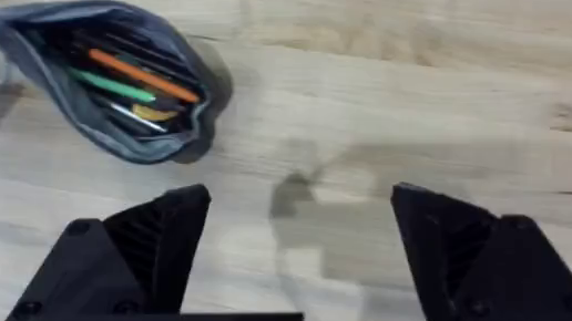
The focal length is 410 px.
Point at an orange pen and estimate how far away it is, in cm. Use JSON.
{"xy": [177, 91], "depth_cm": 38.7}
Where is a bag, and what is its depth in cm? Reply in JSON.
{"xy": [143, 149], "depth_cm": 36.0}
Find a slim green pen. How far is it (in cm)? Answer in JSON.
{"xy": [104, 83], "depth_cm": 39.1}
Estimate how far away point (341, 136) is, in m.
0.409
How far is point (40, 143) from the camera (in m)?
0.439
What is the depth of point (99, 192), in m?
0.432
